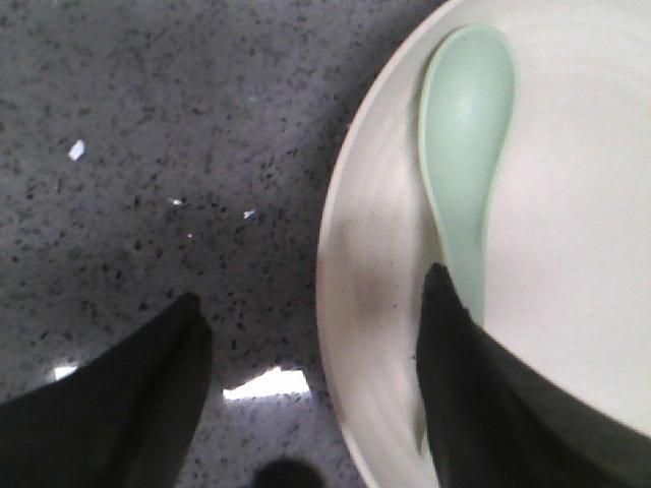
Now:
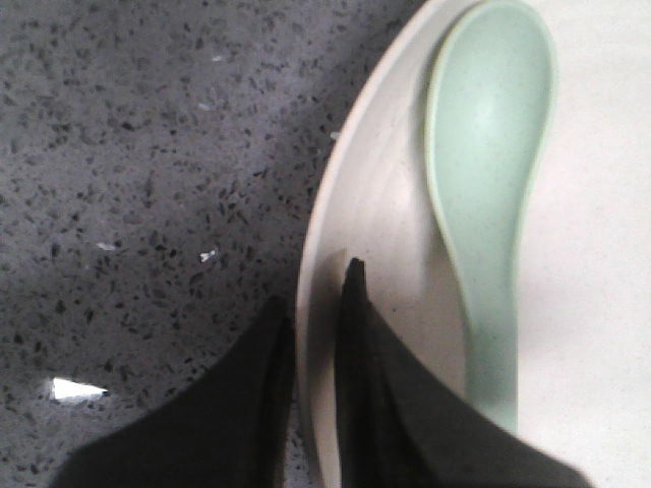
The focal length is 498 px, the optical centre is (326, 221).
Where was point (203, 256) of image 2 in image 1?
[246, 214]
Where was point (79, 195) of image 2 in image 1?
[158, 161]
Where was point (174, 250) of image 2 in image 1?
[224, 207]
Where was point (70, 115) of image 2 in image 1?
[155, 99]
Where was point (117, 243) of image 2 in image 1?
[183, 199]
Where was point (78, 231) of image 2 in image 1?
[155, 188]
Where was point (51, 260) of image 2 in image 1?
[134, 209]
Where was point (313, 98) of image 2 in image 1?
[334, 96]
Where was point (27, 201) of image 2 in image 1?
[120, 163]
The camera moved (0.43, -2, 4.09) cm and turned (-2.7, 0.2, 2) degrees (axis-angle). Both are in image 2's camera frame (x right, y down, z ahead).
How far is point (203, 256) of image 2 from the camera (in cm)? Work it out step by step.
Same point in image 1: (246, 214)
Lens distortion: small
Corrected for the turn = (246, 214) rotated by (2.7, -0.2, -2) degrees = (243, 193)
Shift in y = 193 − 256 = -63 px
Pixels from centre = 193 − 221 = -28 px
Depth = (focal length × move down − pixels from centre × move ahead) ÷ shift = (498 × (-2) − (-28) × 4.09) ÷ (-63) = (-996 − (-114.52)) ÷ (-63) = -881.48 ÷ (-63) = 14.0 cm
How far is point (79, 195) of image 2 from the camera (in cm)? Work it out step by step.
Same point in image 1: (158, 161)
Lens distortion: small
Corrected for the turn = (158, 161) rotated by (2.7, -0.2, -2) degrees = (153, 143)
Shift in x = 153 − 79 = 74 px
Pixels from centre = 153 − 326 = -173 px
Depth = (focal length × move right − pixels from centre × move ahead) ÷ shift = (498 × 0.43 − (-173) × 4.09) ÷ 74 = (214.14 − (-707.57)) ÷ 74 = 921.71 ÷ 74 = 12.5 cm
